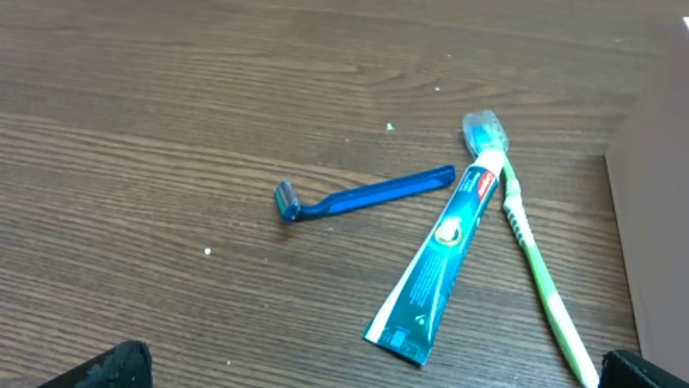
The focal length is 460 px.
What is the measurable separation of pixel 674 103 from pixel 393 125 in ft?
0.574

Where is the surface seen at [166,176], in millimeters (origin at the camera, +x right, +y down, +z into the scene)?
(-114, -11, 302)

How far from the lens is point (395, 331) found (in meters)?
0.221

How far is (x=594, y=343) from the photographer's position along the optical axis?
0.220 m

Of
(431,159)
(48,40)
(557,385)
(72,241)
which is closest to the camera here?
(557,385)

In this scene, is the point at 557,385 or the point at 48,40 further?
the point at 48,40

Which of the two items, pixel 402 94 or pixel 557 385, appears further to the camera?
pixel 402 94

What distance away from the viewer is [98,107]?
0.349m

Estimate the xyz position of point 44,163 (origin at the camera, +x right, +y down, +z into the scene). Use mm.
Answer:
(-195, -19, 311)

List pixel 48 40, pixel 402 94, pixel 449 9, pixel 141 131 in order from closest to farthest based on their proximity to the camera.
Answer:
pixel 141 131
pixel 402 94
pixel 48 40
pixel 449 9

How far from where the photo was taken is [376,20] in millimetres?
439

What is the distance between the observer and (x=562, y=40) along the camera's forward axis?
418 mm

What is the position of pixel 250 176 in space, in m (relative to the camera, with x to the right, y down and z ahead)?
(-0.060, -0.011, 0.301)

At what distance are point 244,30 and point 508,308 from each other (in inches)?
13.13

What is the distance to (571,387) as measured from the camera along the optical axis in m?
0.207

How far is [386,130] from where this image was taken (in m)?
0.331

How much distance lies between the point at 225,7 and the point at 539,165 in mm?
330

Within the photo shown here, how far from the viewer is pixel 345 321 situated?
23.2cm

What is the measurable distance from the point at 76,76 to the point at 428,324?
335 millimetres

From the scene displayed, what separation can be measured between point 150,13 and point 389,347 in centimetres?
38.9

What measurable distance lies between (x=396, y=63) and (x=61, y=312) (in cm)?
29.5

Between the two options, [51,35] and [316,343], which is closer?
[316,343]

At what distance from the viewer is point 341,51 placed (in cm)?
40.2
